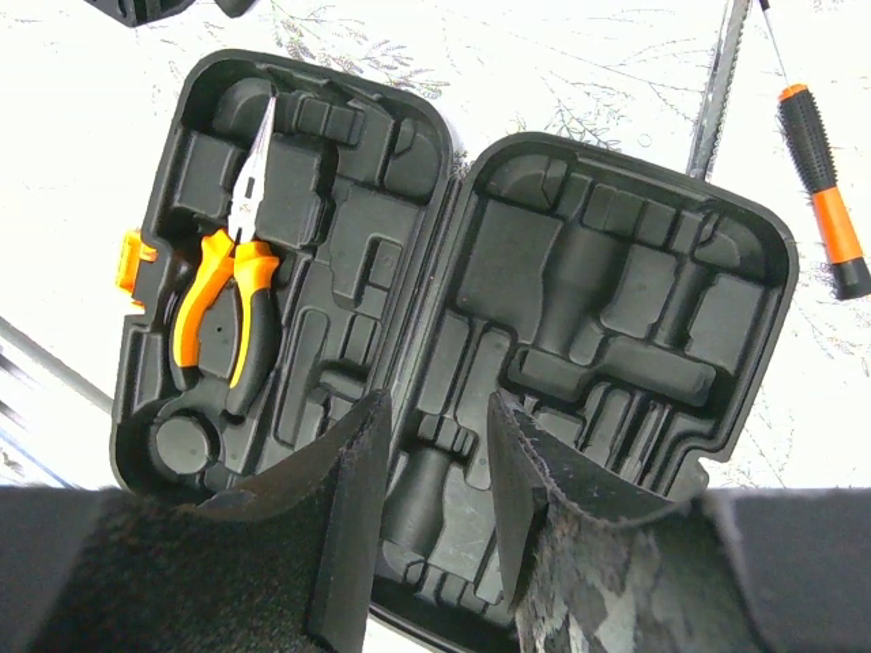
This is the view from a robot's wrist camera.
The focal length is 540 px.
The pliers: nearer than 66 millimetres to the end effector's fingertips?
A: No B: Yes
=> A: No
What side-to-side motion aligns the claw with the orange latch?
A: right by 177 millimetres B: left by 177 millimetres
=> B: left by 177 millimetres
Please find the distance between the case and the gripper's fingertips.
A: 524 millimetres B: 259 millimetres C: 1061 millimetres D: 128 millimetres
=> D: 128 millimetres
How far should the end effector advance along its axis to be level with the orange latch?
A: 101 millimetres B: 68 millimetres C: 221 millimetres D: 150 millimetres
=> D: 150 millimetres
